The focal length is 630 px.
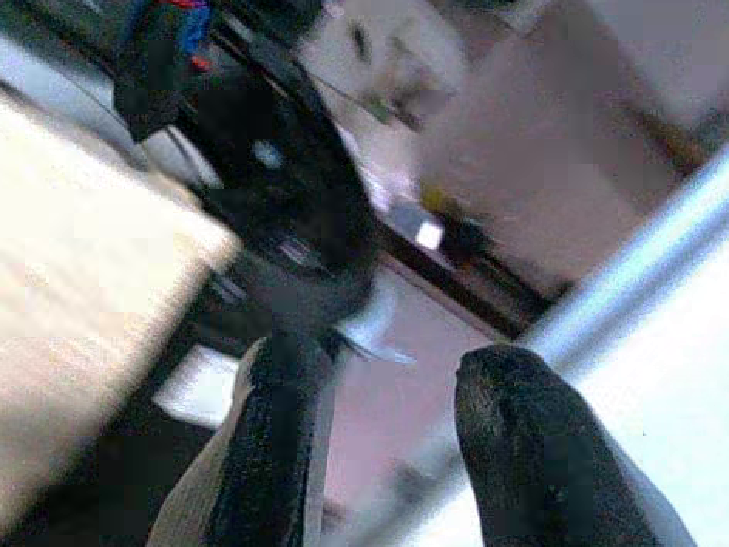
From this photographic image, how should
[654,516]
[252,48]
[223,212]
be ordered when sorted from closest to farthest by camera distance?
1. [654,516]
2. [223,212]
3. [252,48]

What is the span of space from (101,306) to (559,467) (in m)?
0.28

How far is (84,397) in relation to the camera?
31.9 cm

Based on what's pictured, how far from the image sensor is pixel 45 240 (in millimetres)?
283

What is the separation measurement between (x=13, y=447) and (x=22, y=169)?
5.96 inches

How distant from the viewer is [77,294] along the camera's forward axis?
0.971 ft

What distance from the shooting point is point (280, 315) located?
348 millimetres

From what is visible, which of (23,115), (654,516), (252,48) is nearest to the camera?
(654,516)

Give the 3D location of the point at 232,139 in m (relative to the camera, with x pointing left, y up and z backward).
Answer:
(0.121, 0.122, -0.575)

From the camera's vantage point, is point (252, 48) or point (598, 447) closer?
point (598, 447)

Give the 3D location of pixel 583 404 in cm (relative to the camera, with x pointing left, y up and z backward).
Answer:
(-2.7, -1.6, -7.8)

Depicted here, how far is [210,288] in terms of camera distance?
319mm

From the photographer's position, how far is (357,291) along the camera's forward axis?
378 millimetres

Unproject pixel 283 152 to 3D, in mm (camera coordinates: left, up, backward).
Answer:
(69, 102, -533)

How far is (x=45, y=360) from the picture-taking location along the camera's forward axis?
0.30m

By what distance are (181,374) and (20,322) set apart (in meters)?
0.08

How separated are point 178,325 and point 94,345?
0.137 ft

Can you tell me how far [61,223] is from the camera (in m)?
0.28

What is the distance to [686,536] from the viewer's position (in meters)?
0.06

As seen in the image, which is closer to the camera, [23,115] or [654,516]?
[654,516]

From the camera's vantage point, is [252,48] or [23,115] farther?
[252,48]

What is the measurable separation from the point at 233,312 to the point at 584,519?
285 mm
